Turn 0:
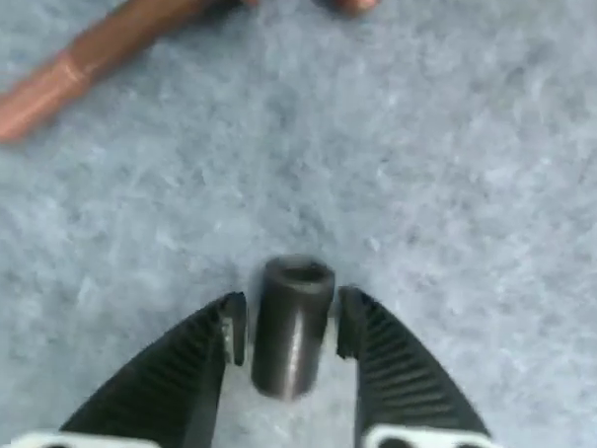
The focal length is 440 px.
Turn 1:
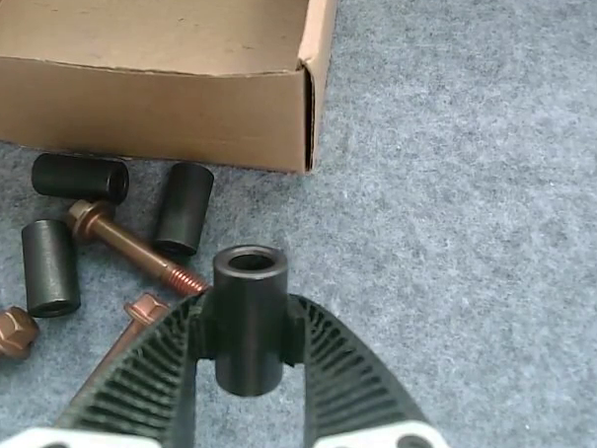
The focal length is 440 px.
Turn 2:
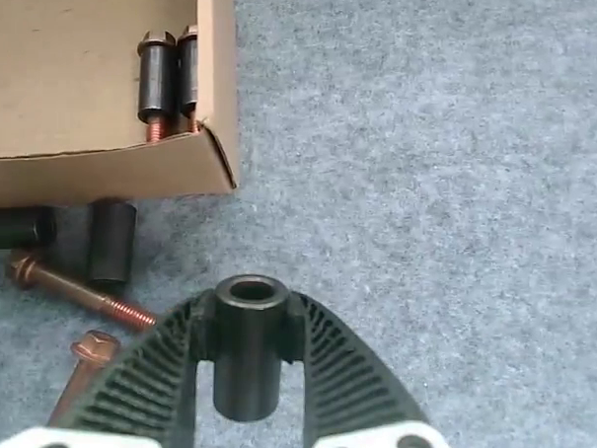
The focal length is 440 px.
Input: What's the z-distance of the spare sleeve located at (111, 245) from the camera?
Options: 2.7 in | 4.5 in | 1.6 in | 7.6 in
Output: 7.6 in
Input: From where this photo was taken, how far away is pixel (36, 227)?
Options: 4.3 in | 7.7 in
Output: 7.7 in
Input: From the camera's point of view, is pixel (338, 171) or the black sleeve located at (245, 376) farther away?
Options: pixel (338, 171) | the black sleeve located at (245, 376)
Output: pixel (338, 171)
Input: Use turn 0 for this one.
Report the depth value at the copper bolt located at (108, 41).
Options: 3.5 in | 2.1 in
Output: 3.5 in
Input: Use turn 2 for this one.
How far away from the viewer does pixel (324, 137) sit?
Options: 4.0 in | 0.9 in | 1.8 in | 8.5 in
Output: 8.5 in
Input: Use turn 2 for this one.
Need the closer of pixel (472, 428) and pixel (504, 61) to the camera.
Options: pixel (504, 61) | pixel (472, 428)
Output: pixel (472, 428)
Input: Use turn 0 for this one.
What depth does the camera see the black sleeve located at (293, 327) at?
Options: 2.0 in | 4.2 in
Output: 4.2 in
